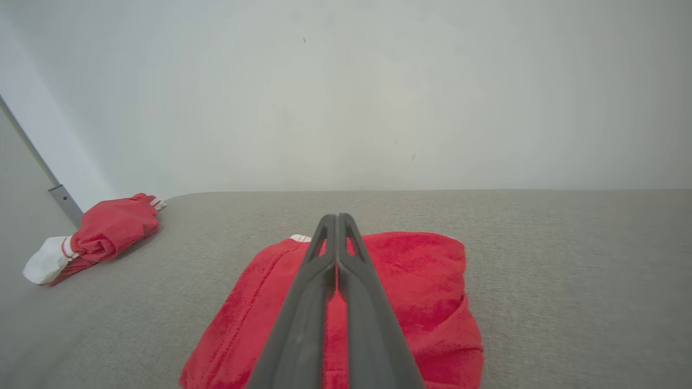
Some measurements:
Please report the distance between the lens and the surface at 216,307. Report lengths in cm.
I'd say 25.7 centimetres.
How far away does the surface at 84,53 sit from the point where this was shot, in cm?
Looks like 69.7 centimetres.
I want to know how far the surface at 578,203 is from the camera. Report lengths in cm.
Around 29.0 centimetres.
Depth-wise, the surface at 258,174 or the surface at 573,81: which comes first?
The surface at 573,81 is nearer the lens.
